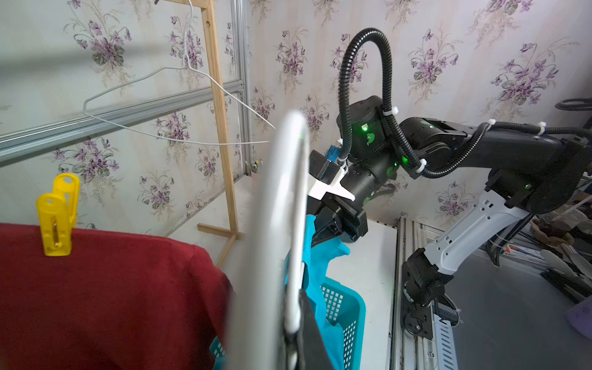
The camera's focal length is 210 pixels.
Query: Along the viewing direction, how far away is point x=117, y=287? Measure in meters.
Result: 0.184 meters.
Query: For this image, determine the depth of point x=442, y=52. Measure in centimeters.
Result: 57.5 centimeters.
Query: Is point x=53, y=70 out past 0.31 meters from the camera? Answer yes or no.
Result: Yes.
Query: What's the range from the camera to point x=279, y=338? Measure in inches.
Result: 2.6 inches.
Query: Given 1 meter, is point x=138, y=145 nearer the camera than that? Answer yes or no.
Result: Yes.
